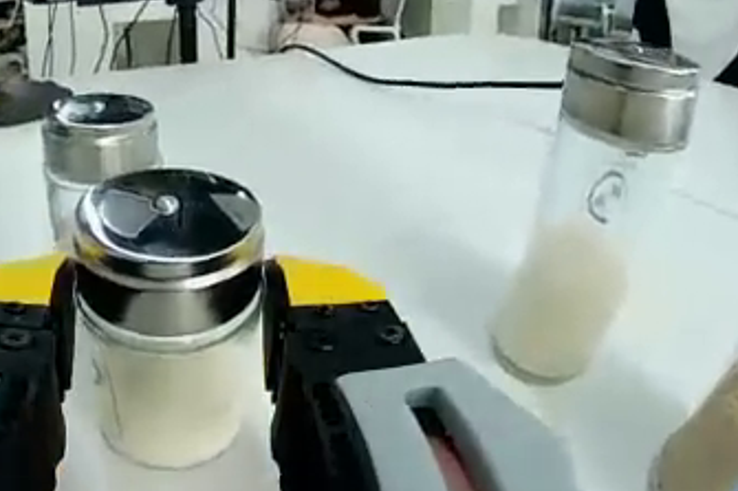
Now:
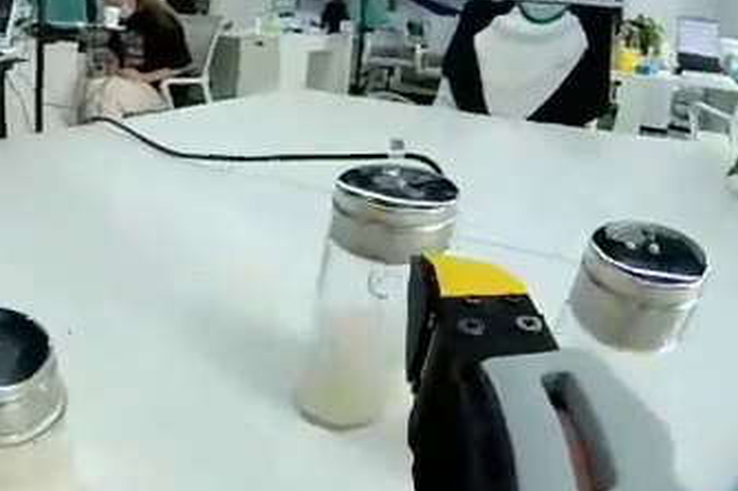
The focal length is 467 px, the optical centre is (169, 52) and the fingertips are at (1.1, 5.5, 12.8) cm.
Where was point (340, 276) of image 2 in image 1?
[567, 174]
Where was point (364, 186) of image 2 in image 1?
[602, 46]
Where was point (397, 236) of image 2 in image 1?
[637, 104]
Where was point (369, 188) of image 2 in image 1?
[606, 49]
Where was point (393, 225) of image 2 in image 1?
[633, 89]
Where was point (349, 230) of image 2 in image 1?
[585, 96]
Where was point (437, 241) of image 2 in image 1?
[678, 120]
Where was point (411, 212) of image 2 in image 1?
[653, 74]
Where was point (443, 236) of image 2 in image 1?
[685, 117]
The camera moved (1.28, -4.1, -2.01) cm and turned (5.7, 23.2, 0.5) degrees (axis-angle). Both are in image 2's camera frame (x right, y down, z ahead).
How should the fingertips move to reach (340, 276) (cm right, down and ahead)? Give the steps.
In image 1: (567, 174)
Lens distortion: too large to triangulate
Depth ≈ 15.9 cm
Right of the camera ≈ 6.7 cm
Down from the camera ≈ 8.8 cm
Offset = (right, down, depth) - fingertips = (6.7, 8.8, 15.9) - (1.1, 5.5, 12.8) = (5.6, 3.3, 3.1) cm
Between the fingers? no
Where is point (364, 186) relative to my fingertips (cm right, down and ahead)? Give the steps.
In image 1: (602, 46)
Lens distortion: too large to triangulate
Depth ≈ 16.5 cm
Right of the camera ≈ 7.6 cm
Down from the camera ≈ 5.2 cm
Offset = (right, down, depth) - fingertips = (7.6, 5.2, 16.5) - (1.1, 5.5, 12.8) = (6.5, -0.3, 3.7) cm
Between the fingers? no
